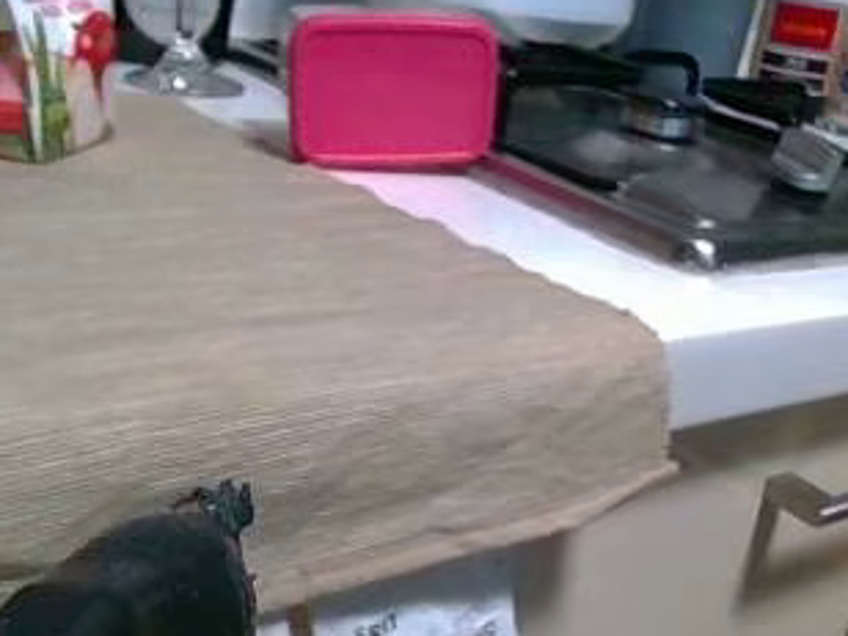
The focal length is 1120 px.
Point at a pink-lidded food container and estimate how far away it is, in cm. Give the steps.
Position in the image: (386, 89)
Edges: (286, 85), (492, 94)
Size in the image = √((492 − 286)² + (94 − 85)²) = 206 px
Actual size ≈ 9.5 cm
Distance from the camera = focal length × actual size ÷ size in the image = 1120 × 9.5 ÷ 206 = 51.7 cm
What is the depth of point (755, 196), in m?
0.501
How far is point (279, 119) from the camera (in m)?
0.596
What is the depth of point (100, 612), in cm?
7.5
